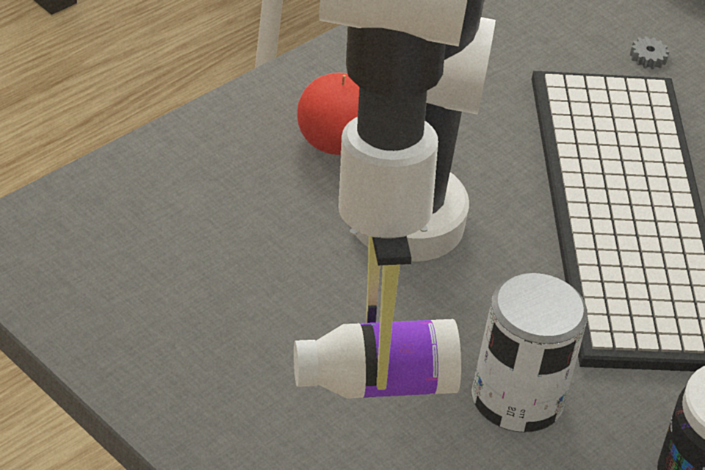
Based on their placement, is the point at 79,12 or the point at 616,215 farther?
the point at 79,12

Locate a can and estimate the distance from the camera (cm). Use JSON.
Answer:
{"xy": [529, 352], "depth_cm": 173.4}

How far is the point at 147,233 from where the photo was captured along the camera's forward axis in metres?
1.913

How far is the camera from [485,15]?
2.176 metres

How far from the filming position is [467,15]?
1.767 meters

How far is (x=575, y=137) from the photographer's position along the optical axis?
204.2cm

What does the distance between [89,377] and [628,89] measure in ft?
1.968

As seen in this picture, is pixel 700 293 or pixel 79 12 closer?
pixel 700 293

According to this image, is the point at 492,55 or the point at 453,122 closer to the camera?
the point at 453,122

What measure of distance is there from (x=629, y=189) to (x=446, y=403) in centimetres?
30.1

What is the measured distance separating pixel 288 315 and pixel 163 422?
15.6cm

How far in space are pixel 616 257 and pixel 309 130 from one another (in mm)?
284

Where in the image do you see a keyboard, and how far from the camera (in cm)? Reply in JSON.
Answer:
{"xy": [626, 217], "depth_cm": 197.0}

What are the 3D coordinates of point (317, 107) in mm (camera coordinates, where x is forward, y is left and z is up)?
(1968, 30, 109)

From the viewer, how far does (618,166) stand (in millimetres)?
2017

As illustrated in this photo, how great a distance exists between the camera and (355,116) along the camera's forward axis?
1.967 meters

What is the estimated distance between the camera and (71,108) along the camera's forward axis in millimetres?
3383

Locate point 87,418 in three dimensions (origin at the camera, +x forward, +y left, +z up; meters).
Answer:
(1.778, 0.205, -0.142)

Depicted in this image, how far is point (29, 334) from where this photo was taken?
1.817 metres
